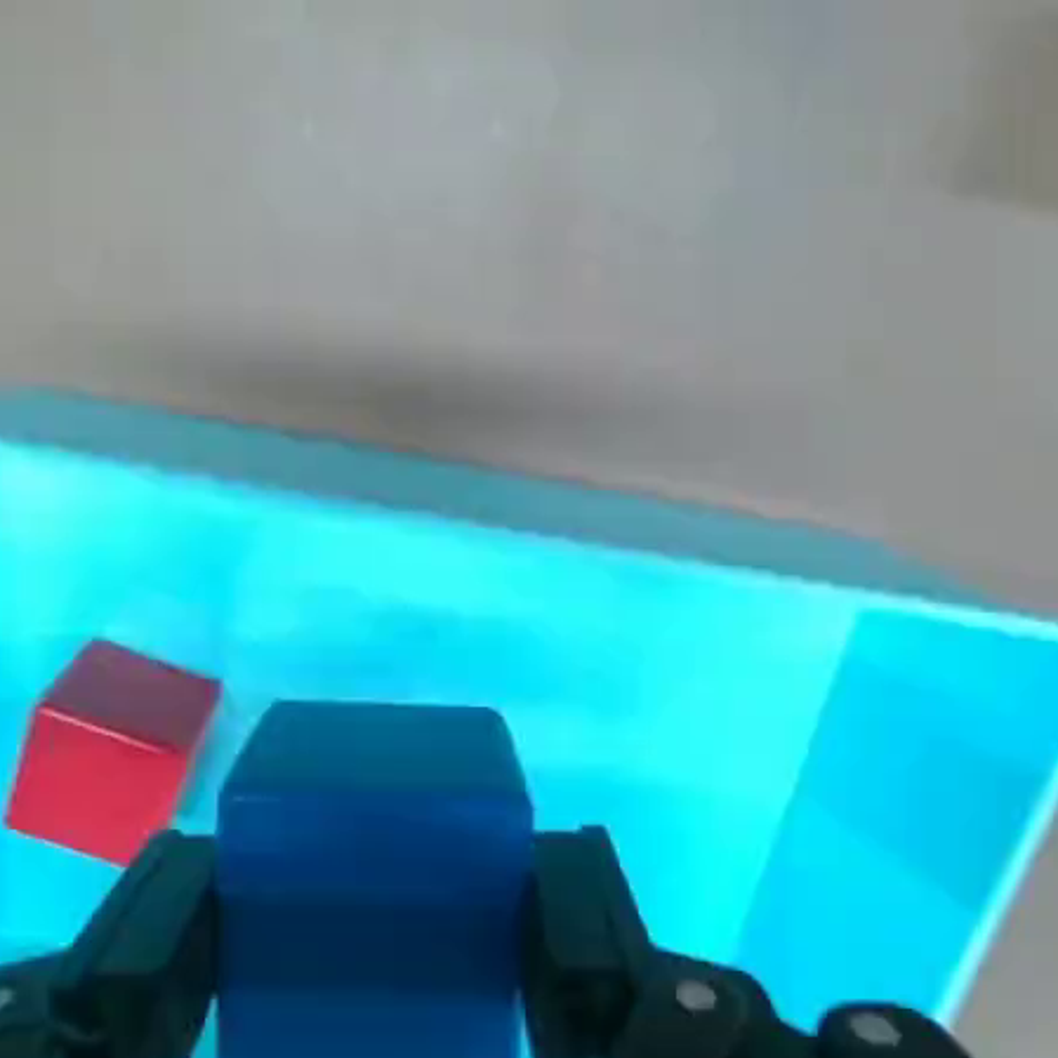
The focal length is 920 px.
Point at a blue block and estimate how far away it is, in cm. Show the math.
Position in the image: (375, 884)
Edges: (216, 888), (523, 894)
Size in the image = √((523 − 216)² + (894 − 888)²) = 307 px
Physical size ≈ 4.2 cm
Distance from the camera = focal length × physical size / size in the image = 920 × 4.2 / 307 = 12.6 cm
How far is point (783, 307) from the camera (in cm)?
28.7
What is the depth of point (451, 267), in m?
0.281
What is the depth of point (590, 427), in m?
0.298
